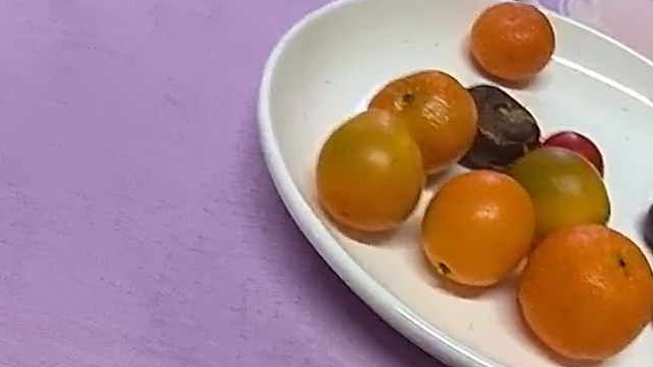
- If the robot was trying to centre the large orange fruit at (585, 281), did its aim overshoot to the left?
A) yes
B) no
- A
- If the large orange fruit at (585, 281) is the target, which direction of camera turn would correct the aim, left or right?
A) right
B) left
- A
